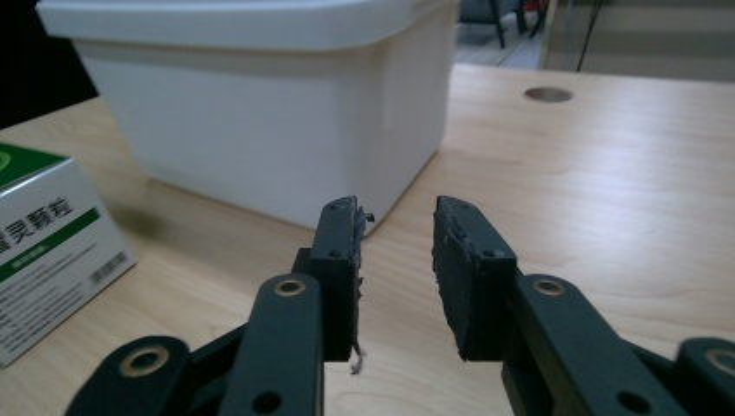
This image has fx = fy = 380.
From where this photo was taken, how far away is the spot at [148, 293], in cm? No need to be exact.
21 centimeters

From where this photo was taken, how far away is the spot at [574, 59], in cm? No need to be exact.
130 centimeters

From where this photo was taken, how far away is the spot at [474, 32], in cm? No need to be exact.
363 centimeters

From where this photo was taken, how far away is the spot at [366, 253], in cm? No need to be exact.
22 centimeters

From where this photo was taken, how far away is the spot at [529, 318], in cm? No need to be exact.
7 centimeters

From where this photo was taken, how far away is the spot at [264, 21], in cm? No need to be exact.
16 centimeters

